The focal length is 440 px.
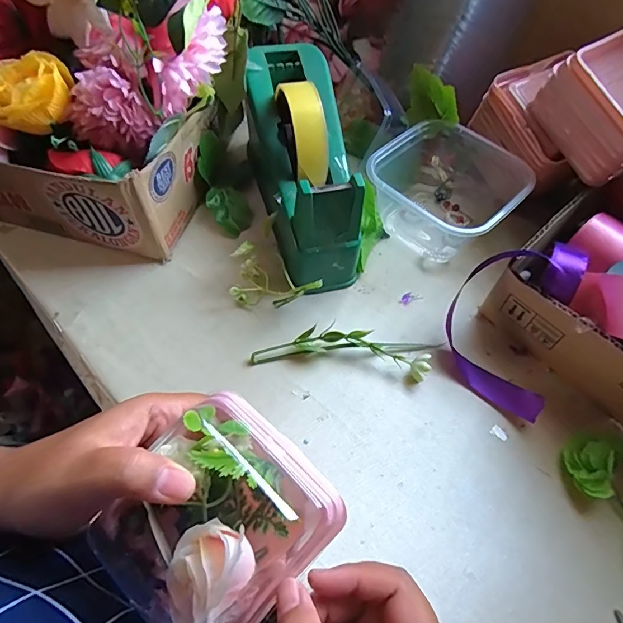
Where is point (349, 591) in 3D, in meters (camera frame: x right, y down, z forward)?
(0.018, 0.133, 0.208)

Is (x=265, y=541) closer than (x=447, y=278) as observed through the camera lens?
Yes

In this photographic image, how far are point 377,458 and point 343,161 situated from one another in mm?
236

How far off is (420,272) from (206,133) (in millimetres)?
230

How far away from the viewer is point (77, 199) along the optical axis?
0.342 meters

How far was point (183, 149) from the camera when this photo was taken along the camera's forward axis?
363 mm

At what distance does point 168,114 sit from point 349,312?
0.670ft

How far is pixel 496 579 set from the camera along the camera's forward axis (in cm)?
26.2

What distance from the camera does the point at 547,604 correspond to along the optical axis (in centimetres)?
25.4

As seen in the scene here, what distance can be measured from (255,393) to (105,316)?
0.141 metres

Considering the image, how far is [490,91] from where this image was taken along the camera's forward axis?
0.392m

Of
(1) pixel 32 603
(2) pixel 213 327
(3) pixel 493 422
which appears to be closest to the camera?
(1) pixel 32 603

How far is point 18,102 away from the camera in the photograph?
0.291 meters

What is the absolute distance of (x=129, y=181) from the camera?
31.2 centimetres

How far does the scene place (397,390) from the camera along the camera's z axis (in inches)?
12.98

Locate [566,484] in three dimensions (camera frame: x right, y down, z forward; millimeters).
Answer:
(171, 116, 293)

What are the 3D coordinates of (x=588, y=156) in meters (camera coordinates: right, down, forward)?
(0.225, -0.126, 0.356)

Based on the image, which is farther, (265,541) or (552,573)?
(552,573)

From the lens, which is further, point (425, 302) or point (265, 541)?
point (425, 302)

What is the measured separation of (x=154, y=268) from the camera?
1.257 ft

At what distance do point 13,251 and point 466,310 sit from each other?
0.406 m

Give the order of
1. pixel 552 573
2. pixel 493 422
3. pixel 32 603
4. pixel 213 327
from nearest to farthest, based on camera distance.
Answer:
pixel 32 603, pixel 552 573, pixel 493 422, pixel 213 327

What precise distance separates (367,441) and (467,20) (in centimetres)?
36.4
